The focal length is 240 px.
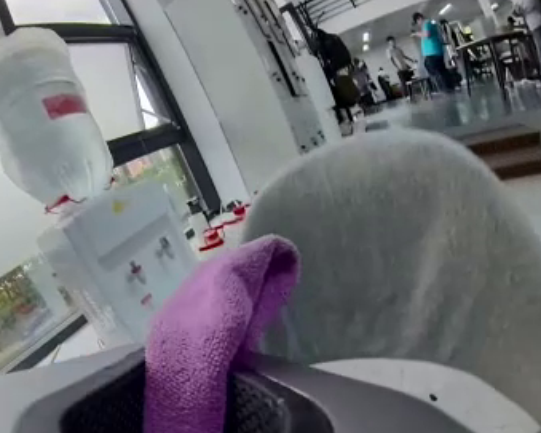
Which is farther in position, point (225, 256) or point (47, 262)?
point (47, 262)

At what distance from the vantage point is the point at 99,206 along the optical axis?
0.425m

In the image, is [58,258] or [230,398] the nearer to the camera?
[230,398]

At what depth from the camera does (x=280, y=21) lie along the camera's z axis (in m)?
1.903

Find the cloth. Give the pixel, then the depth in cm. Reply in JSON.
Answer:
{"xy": [203, 373], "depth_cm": 7.3}

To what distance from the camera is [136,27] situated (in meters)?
1.315

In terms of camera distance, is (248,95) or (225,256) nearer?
(225,256)

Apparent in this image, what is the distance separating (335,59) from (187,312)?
125.84 inches

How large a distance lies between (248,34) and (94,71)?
3.129 feet

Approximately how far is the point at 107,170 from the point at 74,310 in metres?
0.907

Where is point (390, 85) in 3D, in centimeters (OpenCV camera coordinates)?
(232.2, -234.8, 432.6)

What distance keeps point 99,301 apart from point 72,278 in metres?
0.108

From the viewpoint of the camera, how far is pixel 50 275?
0.813 m

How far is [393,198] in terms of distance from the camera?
258 mm

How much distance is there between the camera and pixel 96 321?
508 millimetres

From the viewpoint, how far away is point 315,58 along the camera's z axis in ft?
7.284

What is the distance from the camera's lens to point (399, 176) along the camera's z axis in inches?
9.82

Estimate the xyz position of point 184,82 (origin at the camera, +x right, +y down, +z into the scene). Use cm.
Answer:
(-51.9, -91.1, 143.6)
